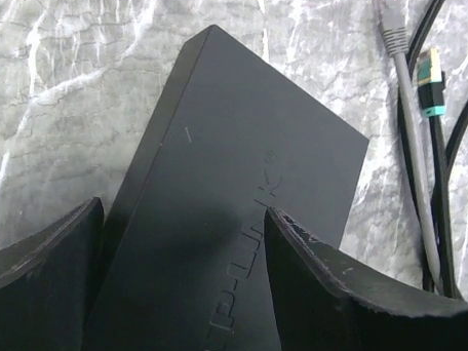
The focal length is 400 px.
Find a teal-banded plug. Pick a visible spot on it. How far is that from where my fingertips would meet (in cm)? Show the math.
Where the fingertips would meet: pixel (185, 215), depth ≈ 14.9 cm
Teal-banded plug: pixel (430, 73), depth ≈ 24.9 cm
Ahead = object depth − fingertip depth = 24.9 − 14.9 = 10.0 cm
Right of the fingertips ≈ 14.9 cm
Down from the fingertips ≈ -7.7 cm
Distance = √(ahead² + right² + down²) = √(10.0² + 14.9² + (-7.7)²) = 19.5 cm
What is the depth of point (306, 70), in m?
0.21
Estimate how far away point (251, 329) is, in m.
0.16
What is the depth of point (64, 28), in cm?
15.3
